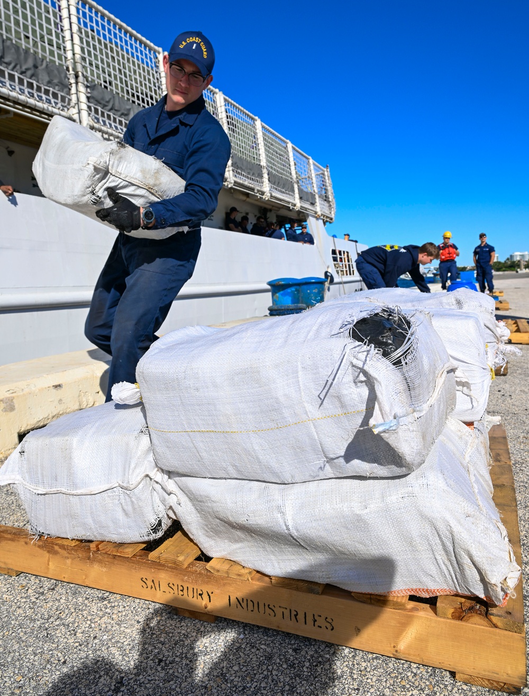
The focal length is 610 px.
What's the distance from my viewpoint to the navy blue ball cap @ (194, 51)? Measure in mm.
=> 2077 mm
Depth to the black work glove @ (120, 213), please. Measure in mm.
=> 1921 mm
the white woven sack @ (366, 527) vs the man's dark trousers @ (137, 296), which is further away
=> the man's dark trousers
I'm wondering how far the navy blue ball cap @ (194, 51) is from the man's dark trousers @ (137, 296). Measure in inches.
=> 34.1 in
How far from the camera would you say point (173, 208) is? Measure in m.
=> 1.979 m
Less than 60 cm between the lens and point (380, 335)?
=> no
